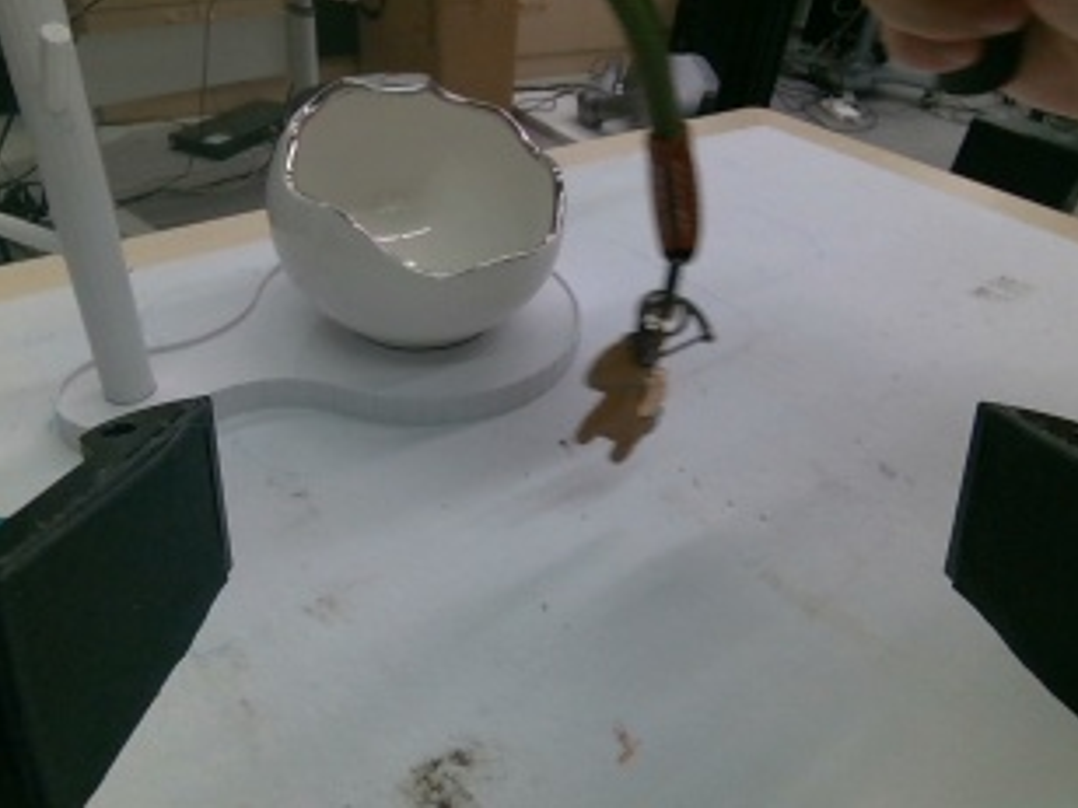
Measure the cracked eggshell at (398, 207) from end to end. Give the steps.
True span ~ 12.8 cm
Edges: (275, 157), (550, 270)
Apparent span = sqrt((550 - 275)**2 + (270 - 157)**2) = 297 px
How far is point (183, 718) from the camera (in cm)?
22.5
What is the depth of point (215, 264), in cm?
43.8
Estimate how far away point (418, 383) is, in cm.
34.5
